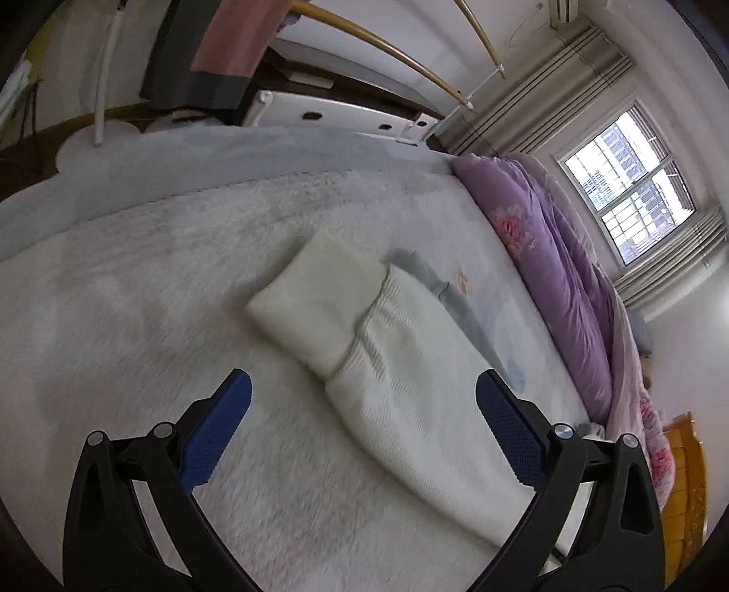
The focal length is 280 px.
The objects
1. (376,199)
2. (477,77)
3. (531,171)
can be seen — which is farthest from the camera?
(477,77)

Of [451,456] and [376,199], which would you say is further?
[376,199]

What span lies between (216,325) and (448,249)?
0.277m

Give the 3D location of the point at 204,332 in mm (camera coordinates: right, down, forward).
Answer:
(-85, 19, 130)

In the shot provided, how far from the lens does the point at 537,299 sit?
0.486 metres

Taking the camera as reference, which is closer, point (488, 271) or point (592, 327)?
point (488, 271)

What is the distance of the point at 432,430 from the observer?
0.576 feet

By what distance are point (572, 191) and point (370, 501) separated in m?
3.052

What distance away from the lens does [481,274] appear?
0.359 meters

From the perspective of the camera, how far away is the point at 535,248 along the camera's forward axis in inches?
19.68

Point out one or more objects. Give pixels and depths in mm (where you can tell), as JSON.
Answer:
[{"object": "ribbed cuff", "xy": [319, 310]}, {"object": "purple quilt", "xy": [547, 255], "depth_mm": 497}, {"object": "bed", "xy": [137, 319], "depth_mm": 107}, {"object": "wooden headboard", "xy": [684, 478]}]

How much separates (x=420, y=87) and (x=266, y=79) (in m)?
1.454

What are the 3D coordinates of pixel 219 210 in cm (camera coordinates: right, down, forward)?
(-9.8, -5.8, 16.4)

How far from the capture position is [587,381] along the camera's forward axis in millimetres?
460

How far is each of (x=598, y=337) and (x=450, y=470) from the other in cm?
60.1

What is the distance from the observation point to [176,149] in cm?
15.3

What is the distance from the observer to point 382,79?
1.203 metres

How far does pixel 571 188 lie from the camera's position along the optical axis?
2.067m
